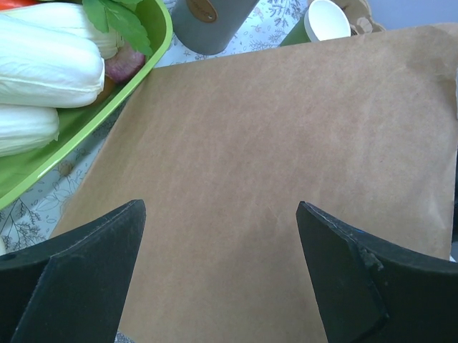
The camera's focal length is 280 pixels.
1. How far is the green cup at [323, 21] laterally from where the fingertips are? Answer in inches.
6.2 inches right, approximately.
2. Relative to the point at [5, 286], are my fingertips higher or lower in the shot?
In the shot, the fingertips appear higher than the point at [5, 286].
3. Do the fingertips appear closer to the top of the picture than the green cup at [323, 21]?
No.
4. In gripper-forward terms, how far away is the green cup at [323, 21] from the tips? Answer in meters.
That'd be 0.388 meters.
